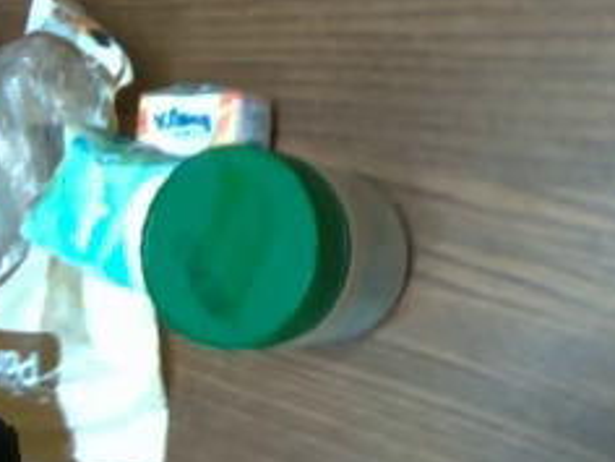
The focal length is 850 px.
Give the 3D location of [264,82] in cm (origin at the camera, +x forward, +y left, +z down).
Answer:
(37.3, 1.8, -6.6)

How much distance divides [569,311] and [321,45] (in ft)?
0.499

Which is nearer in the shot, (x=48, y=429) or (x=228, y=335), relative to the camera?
(x=228, y=335)

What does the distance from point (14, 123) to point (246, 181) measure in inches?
6.28

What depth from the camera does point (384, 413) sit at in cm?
33.5

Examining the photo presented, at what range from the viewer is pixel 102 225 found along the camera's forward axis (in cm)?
33.4

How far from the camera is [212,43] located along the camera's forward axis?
0.387 meters

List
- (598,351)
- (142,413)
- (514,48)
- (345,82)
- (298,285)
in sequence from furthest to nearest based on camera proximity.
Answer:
(142,413) → (345,82) → (514,48) → (598,351) → (298,285)

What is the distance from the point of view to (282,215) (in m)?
0.267

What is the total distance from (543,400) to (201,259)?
0.438ft

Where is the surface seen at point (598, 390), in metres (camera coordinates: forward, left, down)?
(0.299, -0.104, 0.057)

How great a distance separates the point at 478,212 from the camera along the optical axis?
0.324m

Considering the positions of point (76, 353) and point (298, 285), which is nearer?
point (298, 285)

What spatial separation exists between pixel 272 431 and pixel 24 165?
6.23 inches

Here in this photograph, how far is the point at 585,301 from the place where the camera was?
0.994 ft

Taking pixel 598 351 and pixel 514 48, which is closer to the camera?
pixel 598 351

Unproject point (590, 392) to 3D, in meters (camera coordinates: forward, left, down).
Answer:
(0.300, -0.102, 0.058)

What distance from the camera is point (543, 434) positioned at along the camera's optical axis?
30.6 cm

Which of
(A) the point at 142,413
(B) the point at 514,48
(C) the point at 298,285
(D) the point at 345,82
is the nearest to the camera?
(C) the point at 298,285

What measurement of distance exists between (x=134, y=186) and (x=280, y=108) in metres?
0.076

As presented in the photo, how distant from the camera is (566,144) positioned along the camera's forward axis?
1.016 feet

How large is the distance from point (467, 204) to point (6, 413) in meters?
0.219

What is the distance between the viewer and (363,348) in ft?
1.121
